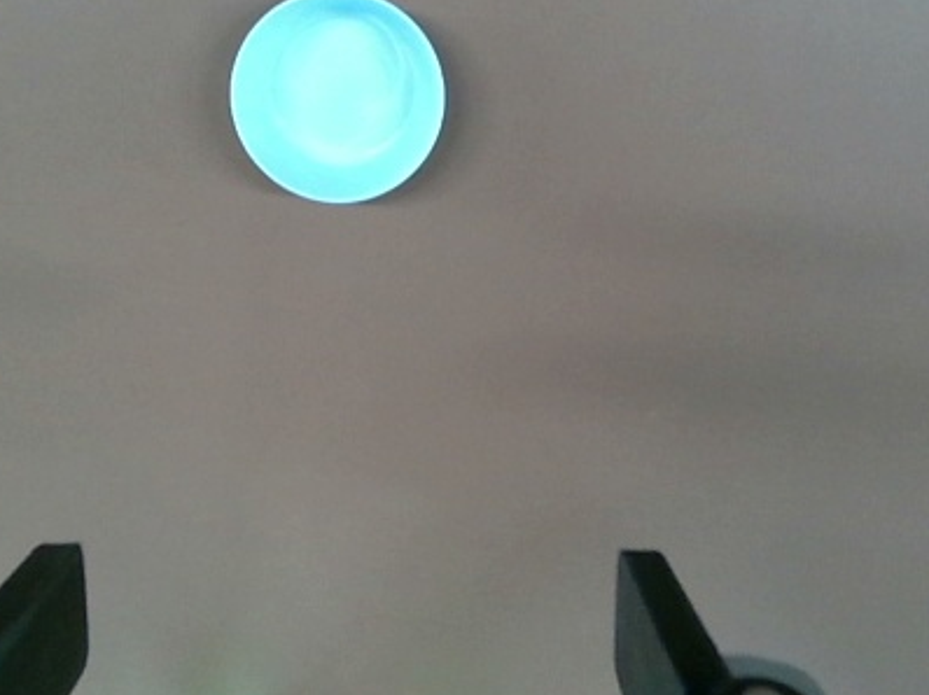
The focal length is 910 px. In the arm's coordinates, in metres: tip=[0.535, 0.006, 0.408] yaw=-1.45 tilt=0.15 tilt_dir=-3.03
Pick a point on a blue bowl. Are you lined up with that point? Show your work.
Blue bowl: pixel (339, 99)
Going straight down, the gripper lands at: (393, 179)
Gap right in the picture ≈ -0.032 m
Gap up in the picture ≈ 0.042 m
Picture right, in the arm's axes = (cos(yaw), sin(yaw)) = (cos(-1.45), sin(-1.45)) = (0.121, -0.993)
Picture up, in the arm's axes = (-sin(yaw), cos(yaw)) = (0.993, 0.121)
Move = gap right * picture right + gap up * picture up = -0.032 * (0.121, -0.993) + 0.042 * (0.993, 0.121) = (0.038, 0.037) m
New position = tip + move = (0.535, 0.006) + (0.038, 0.037) = (0.573, 0.043) m
Length of the move = sqrt(0.038^2 + 0.037^2) = 0.053 m
Lined up (within 0.02 m)? 0.053 >= 0.02, so no
